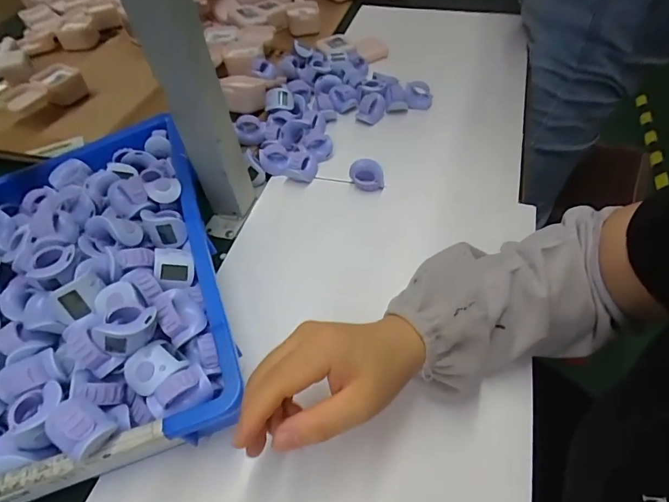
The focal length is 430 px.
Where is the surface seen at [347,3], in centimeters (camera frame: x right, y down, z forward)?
(2.6, -46.8, 85.7)

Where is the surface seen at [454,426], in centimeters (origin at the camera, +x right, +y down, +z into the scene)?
(9.4, 13.7, 31.9)

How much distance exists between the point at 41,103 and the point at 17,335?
0.469 meters

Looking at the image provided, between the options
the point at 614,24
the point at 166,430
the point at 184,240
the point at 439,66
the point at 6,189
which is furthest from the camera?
the point at 439,66

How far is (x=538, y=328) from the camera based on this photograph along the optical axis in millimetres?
309

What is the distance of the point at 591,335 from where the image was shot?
1.127 feet

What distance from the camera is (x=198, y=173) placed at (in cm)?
46.0

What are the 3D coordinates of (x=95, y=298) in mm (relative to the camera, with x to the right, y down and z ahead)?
(-176, 36, 322)

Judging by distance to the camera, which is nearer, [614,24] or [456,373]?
[456,373]

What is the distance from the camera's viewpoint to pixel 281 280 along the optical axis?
0.551 m

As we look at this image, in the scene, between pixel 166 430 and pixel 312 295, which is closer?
pixel 166 430

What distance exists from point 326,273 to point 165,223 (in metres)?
0.219

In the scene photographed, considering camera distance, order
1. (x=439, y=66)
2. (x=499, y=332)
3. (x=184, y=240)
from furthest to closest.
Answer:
(x=439, y=66), (x=184, y=240), (x=499, y=332)

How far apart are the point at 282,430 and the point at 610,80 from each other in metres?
0.667

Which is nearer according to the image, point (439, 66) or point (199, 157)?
point (199, 157)

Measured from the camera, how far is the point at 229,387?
0.291 meters

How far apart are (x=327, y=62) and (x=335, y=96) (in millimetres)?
63

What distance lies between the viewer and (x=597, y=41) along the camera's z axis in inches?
23.50

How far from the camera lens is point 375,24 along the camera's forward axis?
2.804 feet

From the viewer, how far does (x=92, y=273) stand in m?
0.340

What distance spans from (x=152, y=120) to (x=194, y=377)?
328mm

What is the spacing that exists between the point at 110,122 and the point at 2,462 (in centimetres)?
71.7

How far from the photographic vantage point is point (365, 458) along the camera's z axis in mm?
319
